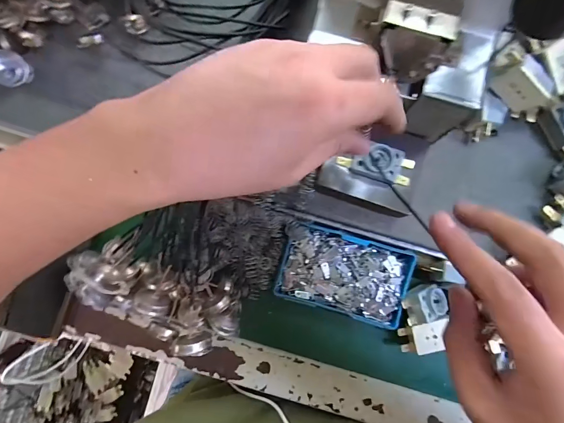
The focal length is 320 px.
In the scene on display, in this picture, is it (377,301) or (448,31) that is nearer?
(448,31)

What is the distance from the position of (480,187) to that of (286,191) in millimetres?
178

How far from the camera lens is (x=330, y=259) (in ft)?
0.978

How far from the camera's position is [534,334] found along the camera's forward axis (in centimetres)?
13.4

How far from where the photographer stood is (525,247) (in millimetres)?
152

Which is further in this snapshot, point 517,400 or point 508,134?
point 508,134

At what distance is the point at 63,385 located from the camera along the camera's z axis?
0.737 meters

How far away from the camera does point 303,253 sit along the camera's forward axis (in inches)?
11.68

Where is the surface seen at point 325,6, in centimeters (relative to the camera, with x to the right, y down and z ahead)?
(3.0, -14.2, 22.5)

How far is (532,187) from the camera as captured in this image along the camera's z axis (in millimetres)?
291

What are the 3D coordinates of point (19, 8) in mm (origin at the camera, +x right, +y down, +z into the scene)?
(-208, -161, 257)

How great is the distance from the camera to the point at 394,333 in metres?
0.298

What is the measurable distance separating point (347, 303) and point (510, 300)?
163 mm

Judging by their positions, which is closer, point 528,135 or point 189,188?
point 189,188

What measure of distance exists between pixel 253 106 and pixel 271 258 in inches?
6.92

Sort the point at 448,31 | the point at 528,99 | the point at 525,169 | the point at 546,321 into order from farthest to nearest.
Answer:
the point at 525,169 → the point at 528,99 → the point at 448,31 → the point at 546,321

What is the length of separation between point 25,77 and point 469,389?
414 millimetres

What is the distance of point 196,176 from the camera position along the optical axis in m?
0.143

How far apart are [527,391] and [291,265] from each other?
18.7 cm

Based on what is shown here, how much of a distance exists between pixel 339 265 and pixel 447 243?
0.147 metres

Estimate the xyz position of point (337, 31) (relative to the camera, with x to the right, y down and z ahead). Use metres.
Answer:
(0.038, -0.123, 0.223)

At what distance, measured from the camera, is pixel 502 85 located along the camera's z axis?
0.265 m

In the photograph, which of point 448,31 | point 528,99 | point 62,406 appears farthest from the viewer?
point 62,406
